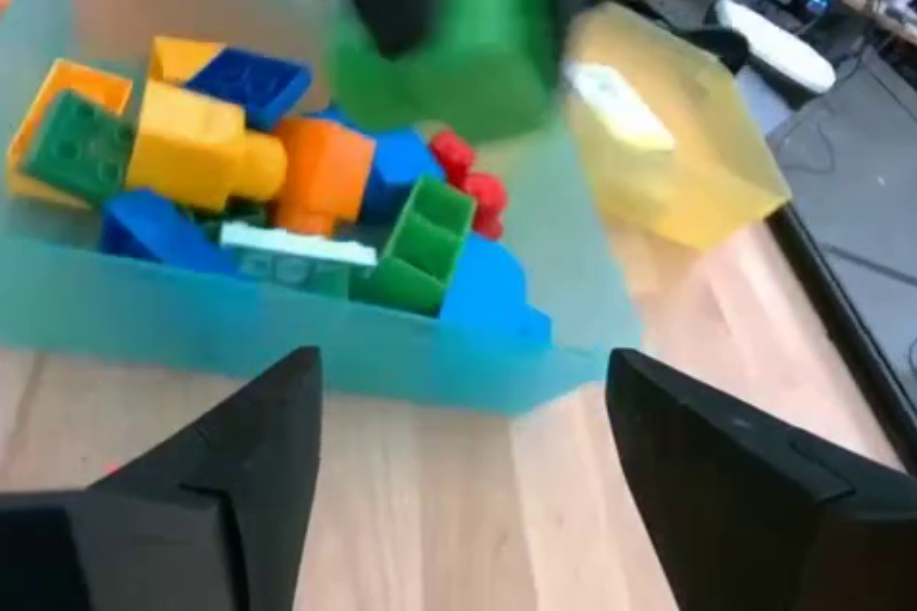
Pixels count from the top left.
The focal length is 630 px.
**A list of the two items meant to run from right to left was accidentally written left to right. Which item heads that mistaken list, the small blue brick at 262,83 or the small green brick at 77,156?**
The small green brick.

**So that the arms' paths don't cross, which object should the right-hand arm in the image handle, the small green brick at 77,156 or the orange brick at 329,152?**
The orange brick.

